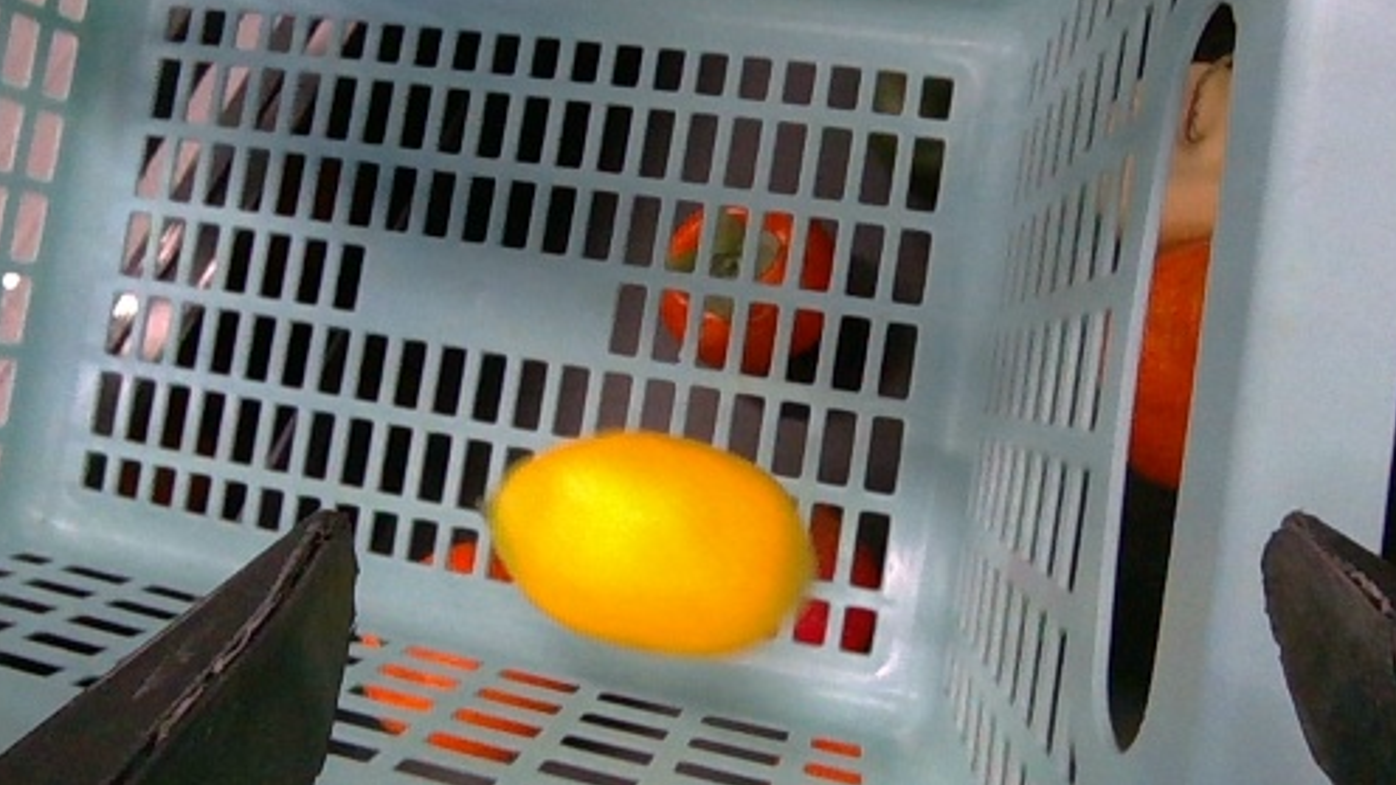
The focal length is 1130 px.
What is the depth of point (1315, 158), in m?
0.136
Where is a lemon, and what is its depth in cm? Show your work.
Pixel: (657, 544)
Edges: (491, 518), (812, 564)
Apparent size = sqrt((812 - 491)^2 + (564 - 518)^2) = 324 px
Physical size: about 8.8 cm
Distance from the camera = focal length * physical size / apparent size = 1130 * 8.8 / 324 = 30.7 cm
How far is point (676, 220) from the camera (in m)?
0.361
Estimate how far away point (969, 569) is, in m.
0.309
